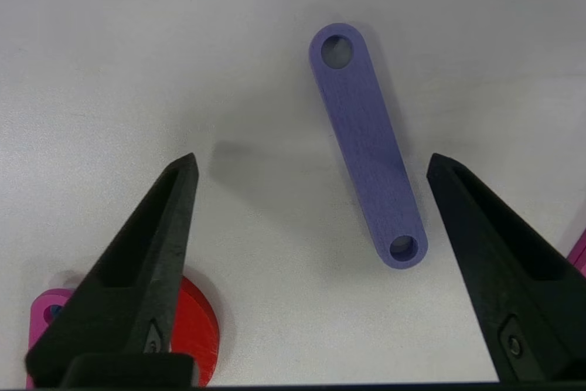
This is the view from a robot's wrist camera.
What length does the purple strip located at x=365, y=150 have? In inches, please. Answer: 3.4
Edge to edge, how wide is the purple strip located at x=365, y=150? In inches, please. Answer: 0.7
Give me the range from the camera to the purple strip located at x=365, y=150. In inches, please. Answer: 5.0
